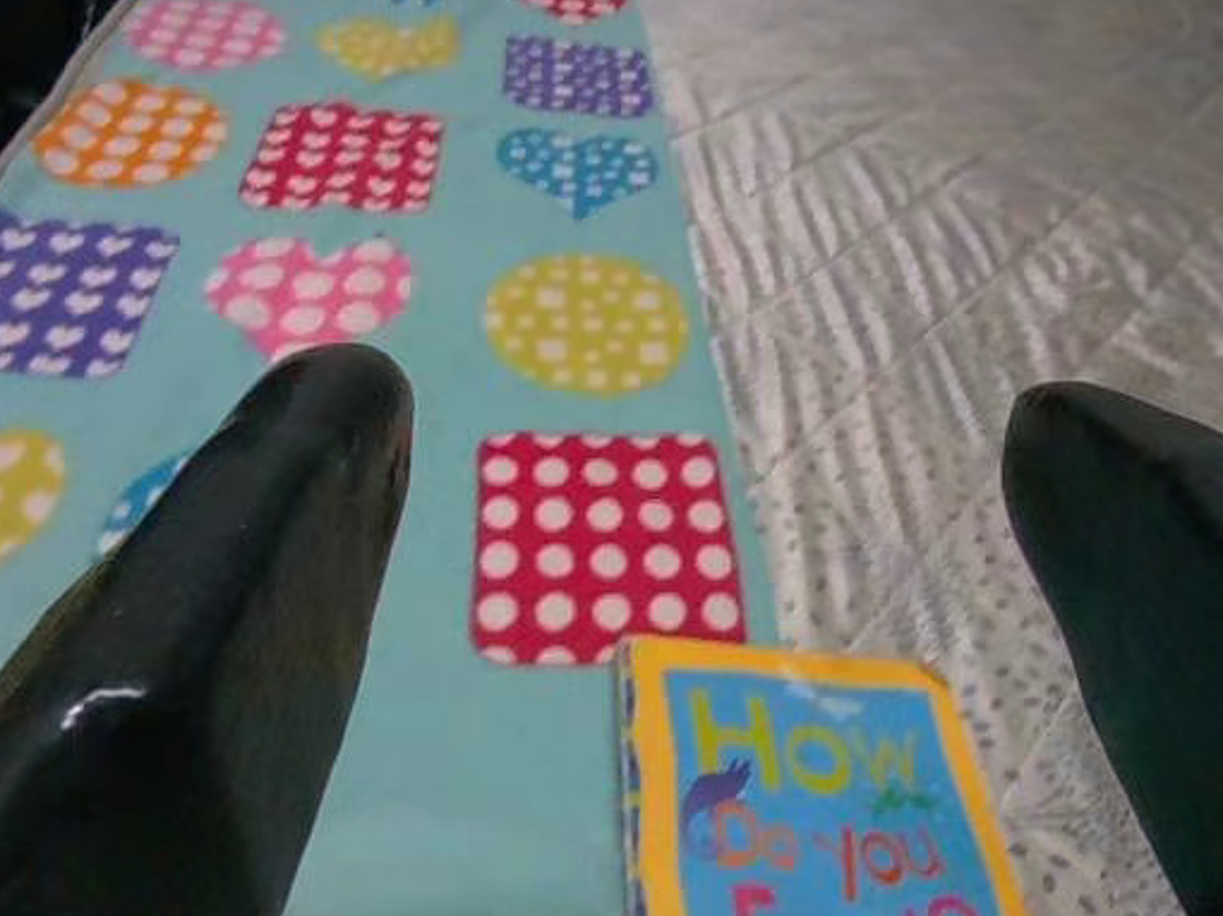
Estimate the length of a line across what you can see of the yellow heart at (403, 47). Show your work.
Real size: about 10.8 cm
Endpoints: (327, 50), (456, 46)
Size in pixels = sqrt((456 - 327)^2 + (50 - 46)^2) = 129 px
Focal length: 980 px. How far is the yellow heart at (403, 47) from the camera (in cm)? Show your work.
Distance from the camera = focal length * real size / size in pixels = 980 * 10.8 / 129 = 82.0 cm
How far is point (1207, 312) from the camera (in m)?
0.750
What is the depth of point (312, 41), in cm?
80.9
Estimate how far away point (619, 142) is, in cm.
78.1
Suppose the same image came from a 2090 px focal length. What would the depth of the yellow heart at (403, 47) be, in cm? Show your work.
Distance from the camera = focal length * real size / size in pixels = 2090 * 10.8 / 129 = 175.0 cm
